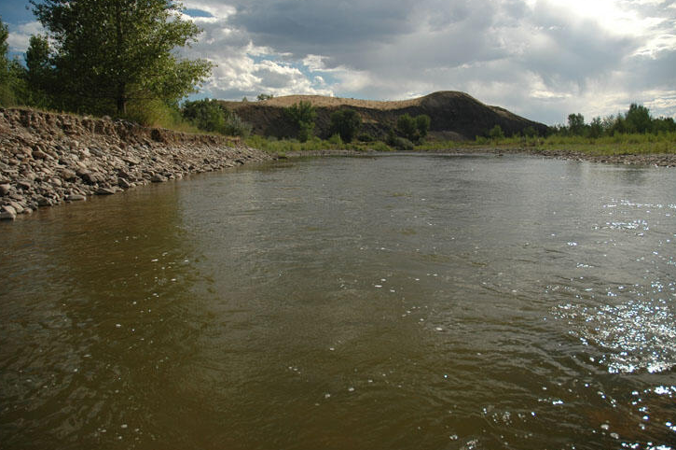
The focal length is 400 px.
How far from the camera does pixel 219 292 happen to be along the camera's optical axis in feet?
14.6

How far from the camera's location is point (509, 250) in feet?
19.6

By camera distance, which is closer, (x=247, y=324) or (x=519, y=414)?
(x=519, y=414)

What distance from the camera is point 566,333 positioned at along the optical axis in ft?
11.2

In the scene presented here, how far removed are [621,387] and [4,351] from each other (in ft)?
15.0

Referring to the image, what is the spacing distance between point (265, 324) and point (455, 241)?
396 cm

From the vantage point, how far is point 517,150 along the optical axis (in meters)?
51.3

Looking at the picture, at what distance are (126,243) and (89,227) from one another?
1.71 meters

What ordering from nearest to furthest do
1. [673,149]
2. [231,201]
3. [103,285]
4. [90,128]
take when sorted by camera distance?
[103,285] < [231,201] < [90,128] < [673,149]

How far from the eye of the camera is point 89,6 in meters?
19.3

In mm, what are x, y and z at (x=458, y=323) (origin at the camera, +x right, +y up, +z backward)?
(1090, -892, -3644)

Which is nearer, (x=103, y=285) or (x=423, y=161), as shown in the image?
(x=103, y=285)

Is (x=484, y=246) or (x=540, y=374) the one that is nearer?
(x=540, y=374)

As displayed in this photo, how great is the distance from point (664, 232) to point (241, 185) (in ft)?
41.1

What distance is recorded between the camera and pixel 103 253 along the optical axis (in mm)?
5955

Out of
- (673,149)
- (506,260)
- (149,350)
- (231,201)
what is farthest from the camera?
(673,149)

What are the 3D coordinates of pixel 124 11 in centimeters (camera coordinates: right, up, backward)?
(-1046, 1044, -1976)

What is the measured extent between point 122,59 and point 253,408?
21.5 metres

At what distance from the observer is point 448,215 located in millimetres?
8895

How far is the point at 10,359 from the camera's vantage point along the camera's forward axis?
10.1 ft

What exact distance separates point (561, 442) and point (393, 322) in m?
1.67

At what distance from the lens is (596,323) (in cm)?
361

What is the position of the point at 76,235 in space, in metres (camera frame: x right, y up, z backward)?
(-4.54, -0.19, -6.99)
